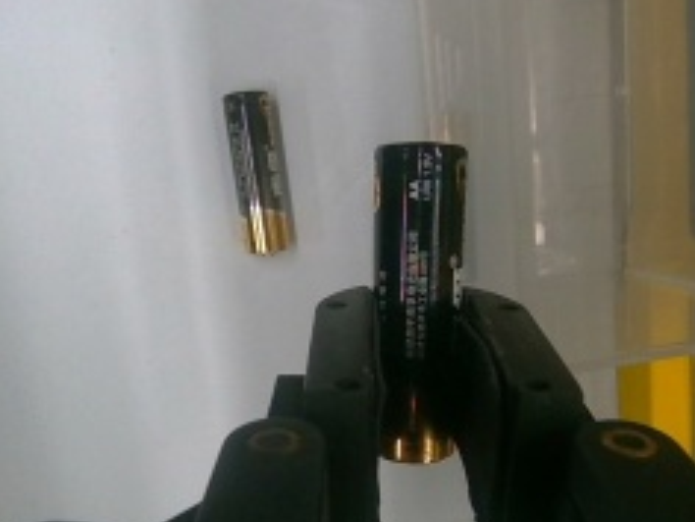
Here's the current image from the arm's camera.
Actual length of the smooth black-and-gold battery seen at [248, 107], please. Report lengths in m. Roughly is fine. 0.05
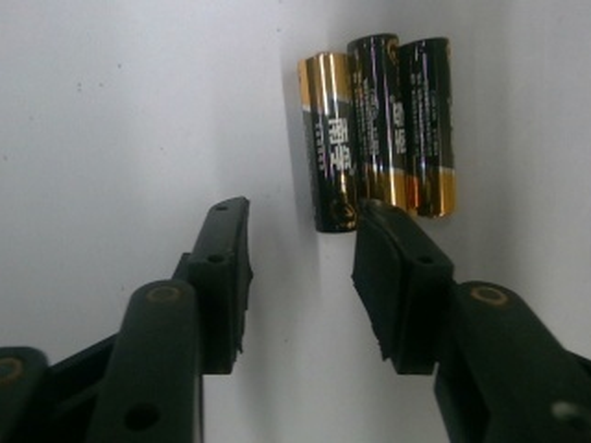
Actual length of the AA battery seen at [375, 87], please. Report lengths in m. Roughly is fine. 0.04
